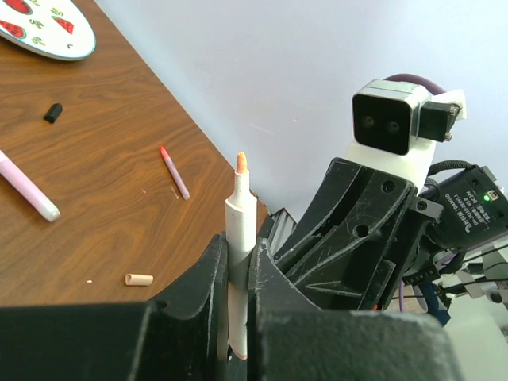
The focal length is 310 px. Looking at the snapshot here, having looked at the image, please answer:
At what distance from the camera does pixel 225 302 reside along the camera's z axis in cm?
12.4

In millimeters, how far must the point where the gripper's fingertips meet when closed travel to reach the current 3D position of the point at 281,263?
33

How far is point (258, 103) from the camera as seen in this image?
71.3cm

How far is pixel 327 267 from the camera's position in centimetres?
17.7

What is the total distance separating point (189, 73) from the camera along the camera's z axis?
726 millimetres

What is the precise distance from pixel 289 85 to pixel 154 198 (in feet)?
1.293

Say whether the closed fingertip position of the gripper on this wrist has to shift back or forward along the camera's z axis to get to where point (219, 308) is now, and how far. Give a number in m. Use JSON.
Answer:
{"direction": "back", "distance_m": 0.046}

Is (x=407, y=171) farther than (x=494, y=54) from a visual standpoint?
No

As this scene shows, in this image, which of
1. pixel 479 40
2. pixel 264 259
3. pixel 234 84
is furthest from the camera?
pixel 234 84

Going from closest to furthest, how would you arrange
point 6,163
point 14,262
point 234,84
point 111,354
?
point 111,354 < point 14,262 < point 6,163 < point 234,84

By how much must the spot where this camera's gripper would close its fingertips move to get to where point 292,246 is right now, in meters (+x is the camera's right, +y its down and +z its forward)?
(0.027, 0.006, 0.030)

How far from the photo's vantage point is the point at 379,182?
7.44 inches

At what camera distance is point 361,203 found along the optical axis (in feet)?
0.611

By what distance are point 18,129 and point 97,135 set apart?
0.102m

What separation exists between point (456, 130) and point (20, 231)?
741mm

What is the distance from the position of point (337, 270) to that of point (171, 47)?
0.698 meters

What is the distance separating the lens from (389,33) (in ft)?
1.946

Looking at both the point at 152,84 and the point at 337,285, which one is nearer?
the point at 337,285

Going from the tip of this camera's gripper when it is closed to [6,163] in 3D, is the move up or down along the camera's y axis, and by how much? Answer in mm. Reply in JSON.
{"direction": "up", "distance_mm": 53}

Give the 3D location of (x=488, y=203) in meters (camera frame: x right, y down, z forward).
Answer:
(0.168, 0.008, 0.224)

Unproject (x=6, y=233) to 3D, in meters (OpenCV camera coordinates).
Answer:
(-0.240, 0.038, 0.289)

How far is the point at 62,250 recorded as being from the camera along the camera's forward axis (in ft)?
1.051

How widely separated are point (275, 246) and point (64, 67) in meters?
0.500

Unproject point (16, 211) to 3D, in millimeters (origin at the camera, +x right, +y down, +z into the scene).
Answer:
(-243, 19, 306)

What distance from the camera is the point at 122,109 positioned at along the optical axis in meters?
0.524

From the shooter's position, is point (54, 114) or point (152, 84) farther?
point (152, 84)

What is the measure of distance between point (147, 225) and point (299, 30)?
492 millimetres
